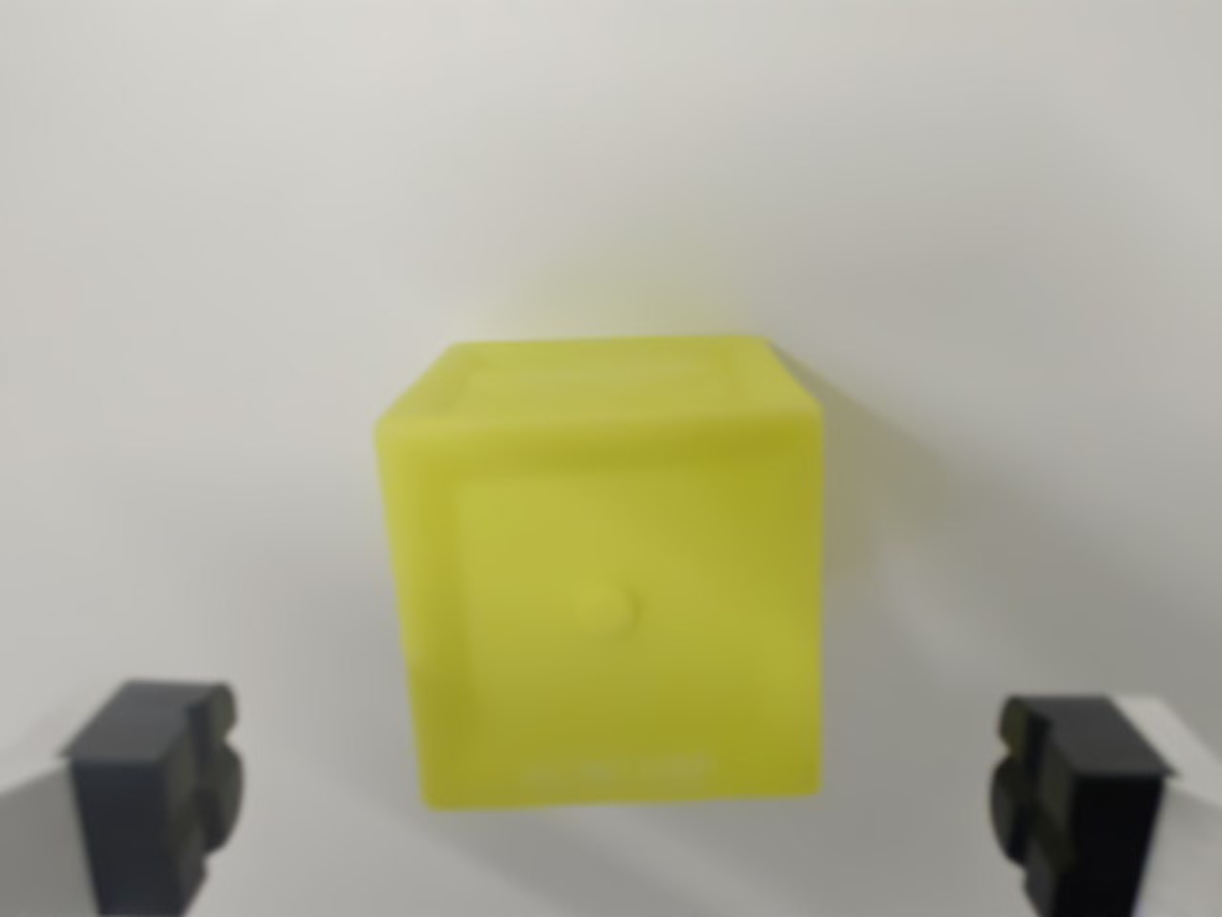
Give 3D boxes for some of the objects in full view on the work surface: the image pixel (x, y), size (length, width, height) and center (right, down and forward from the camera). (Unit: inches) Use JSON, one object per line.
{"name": "yellow cube", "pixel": [606, 554], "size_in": [2.2, 2.1, 2.0], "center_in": [0.0, 0.5, 5.8]}

